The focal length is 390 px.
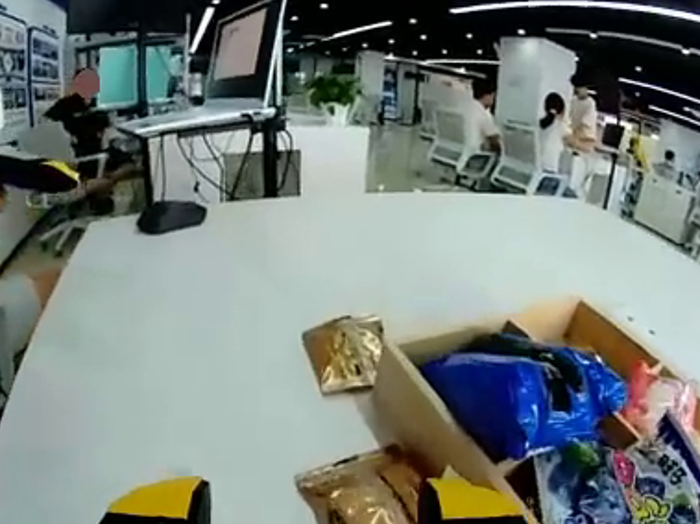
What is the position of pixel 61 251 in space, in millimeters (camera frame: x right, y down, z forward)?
(-1926, -125, 2099)

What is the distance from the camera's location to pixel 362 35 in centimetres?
494.1

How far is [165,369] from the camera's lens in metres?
0.243

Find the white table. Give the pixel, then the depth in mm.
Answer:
[156, 392], 222 mm

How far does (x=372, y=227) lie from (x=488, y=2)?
5013 millimetres

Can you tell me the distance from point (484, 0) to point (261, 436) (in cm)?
538.7

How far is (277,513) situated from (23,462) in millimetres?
159

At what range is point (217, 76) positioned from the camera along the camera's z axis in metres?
0.827

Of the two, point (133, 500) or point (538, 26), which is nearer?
point (133, 500)

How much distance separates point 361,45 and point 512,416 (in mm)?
5861

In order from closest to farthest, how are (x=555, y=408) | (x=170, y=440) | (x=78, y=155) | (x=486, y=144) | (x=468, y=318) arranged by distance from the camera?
1. (x=555, y=408)
2. (x=170, y=440)
3. (x=468, y=318)
4. (x=78, y=155)
5. (x=486, y=144)

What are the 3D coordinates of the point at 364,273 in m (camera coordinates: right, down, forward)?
(0.015, 0.012, 0.406)

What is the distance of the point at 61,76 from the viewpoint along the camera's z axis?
2904 millimetres

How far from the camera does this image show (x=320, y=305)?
342 millimetres

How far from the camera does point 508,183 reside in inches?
111.13

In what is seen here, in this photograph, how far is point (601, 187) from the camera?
9.887 ft

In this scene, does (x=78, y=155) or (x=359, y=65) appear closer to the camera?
(x=78, y=155)

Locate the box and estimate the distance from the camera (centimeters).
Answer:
(423, 412), 18.5 centimeters

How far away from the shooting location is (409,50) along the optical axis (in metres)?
5.059
